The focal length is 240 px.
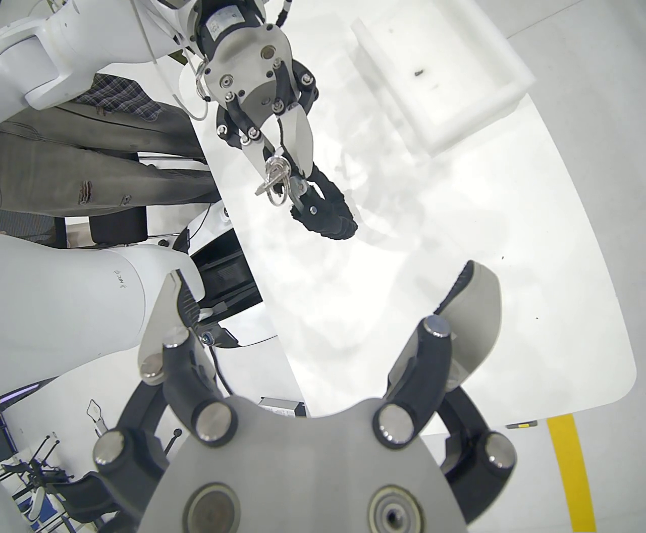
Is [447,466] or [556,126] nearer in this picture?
[447,466]

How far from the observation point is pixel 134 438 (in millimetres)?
69

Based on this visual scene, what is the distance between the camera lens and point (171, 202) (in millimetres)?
923

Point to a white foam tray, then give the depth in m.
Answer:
(444, 81), 0.372 m

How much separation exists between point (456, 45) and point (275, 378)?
1.51 m

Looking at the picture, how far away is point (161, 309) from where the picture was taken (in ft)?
0.32

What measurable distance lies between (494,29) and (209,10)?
1.255 feet

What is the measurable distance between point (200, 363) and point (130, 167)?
0.94m

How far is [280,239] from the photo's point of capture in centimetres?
53.4

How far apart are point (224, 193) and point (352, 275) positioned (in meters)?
0.36

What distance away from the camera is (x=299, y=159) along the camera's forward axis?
0.17 m

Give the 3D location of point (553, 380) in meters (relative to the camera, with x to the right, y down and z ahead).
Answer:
(0.397, 0.199, 0.363)

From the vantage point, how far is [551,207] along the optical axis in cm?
34.0

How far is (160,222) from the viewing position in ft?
5.05

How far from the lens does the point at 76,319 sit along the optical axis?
14.08 inches

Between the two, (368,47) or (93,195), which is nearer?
(368,47)

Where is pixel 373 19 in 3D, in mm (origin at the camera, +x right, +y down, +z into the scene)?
(107, -428, 399)

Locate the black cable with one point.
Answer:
(326, 206)

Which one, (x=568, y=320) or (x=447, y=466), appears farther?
(x=568, y=320)
